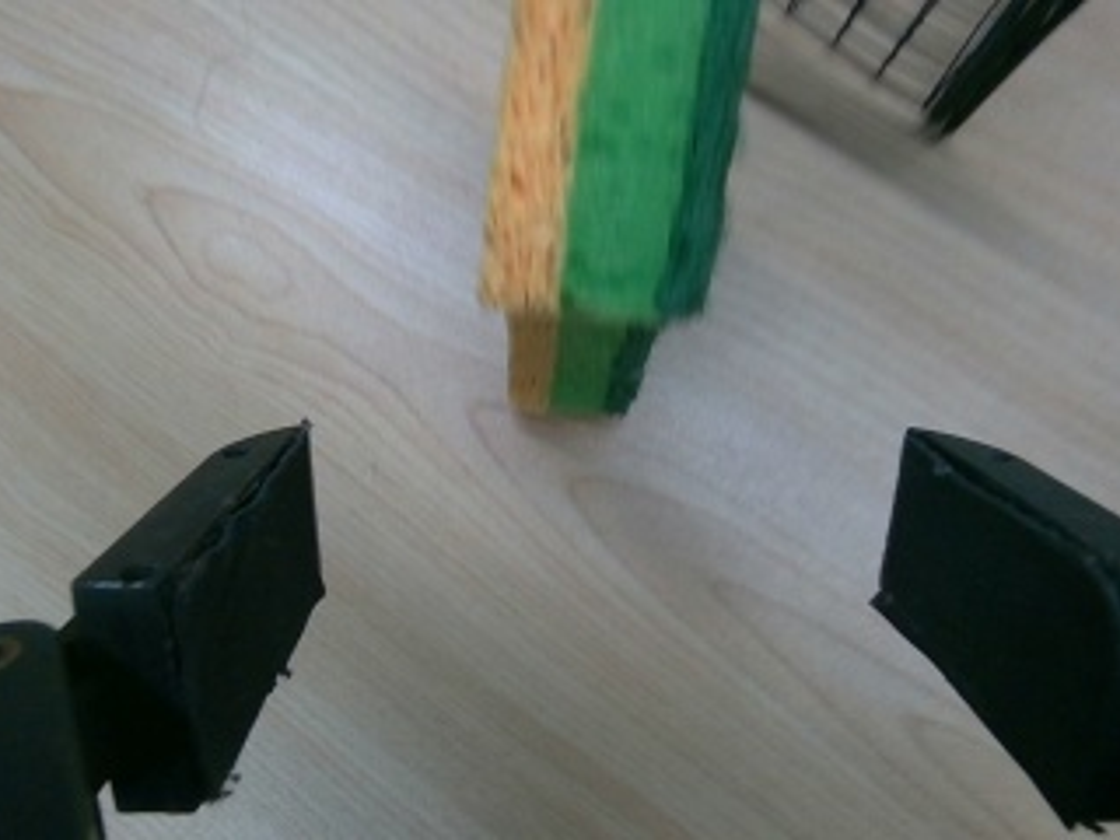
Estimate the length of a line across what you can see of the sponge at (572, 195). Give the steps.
Actual size ≈ 2.6 cm
Edge pixels: (492, 183), (721, 218)
Size in pixels = √((721 - 492)² + (218 - 183)²) = 232 px
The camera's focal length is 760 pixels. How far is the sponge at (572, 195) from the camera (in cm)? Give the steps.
Depth = focal length × actual size / size in pixels = 760 × 2.6 / 232 = 8.5 cm
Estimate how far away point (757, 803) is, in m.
0.162
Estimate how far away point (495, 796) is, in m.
0.165
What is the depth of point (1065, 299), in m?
0.174
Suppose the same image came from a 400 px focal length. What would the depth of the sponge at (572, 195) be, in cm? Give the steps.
Depth = focal length × actual size / size in pixels = 400 × 2.6 / 232 = 4.5 cm
